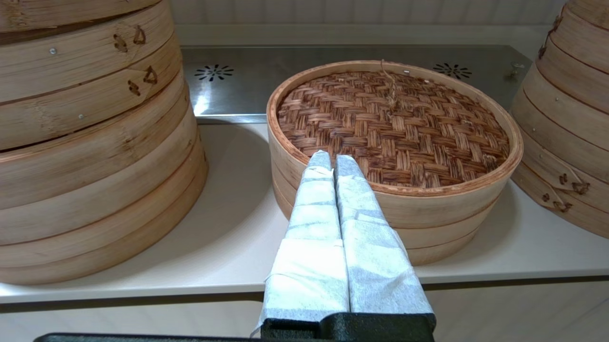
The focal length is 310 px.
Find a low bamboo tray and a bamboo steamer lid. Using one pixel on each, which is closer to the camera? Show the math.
Low bamboo tray: at (436, 214), depth ≈ 28.1 cm
Bamboo steamer lid: at (430, 137), depth ≈ 33.1 cm
Comparison: 28.1 < 33.1
Closer: low bamboo tray
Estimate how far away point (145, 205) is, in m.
0.32
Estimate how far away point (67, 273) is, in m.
0.31
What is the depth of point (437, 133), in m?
0.34
